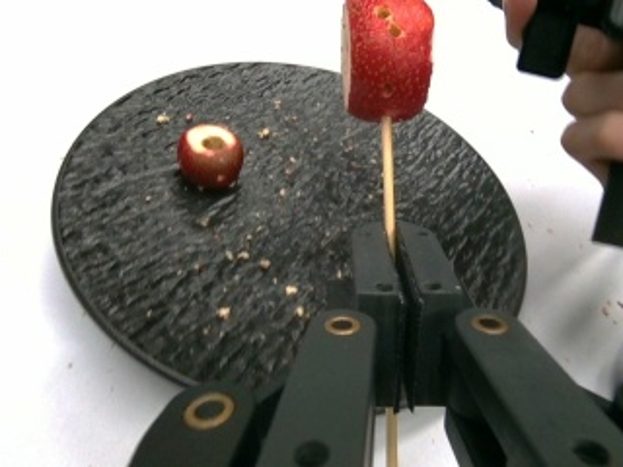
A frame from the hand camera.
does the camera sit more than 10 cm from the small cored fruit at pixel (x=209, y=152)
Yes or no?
Yes.
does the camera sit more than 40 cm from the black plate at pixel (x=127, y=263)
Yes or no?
No.
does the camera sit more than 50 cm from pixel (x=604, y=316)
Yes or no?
No.
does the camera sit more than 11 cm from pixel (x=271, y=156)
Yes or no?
Yes.
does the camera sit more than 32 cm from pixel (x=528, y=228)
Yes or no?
No.
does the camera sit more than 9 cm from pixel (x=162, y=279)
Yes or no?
Yes.
